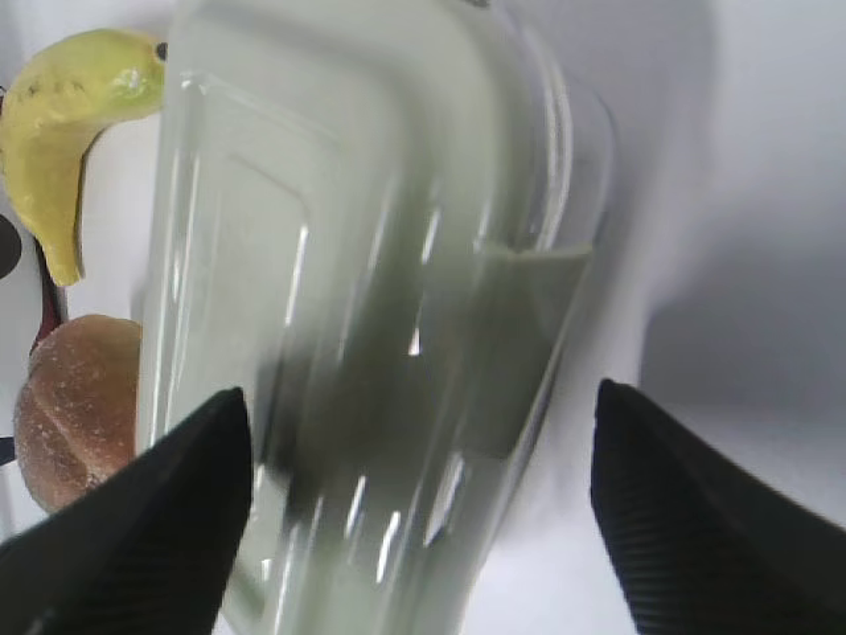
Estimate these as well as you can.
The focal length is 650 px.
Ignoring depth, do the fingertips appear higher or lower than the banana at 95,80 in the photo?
lower
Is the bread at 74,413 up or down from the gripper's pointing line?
down
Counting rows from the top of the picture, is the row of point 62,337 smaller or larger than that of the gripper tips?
smaller
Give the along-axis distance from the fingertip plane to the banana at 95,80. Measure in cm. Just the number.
15.7
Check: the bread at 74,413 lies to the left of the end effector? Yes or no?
yes
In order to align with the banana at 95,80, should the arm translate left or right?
left
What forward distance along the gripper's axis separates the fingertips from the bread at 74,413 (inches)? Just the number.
4.1
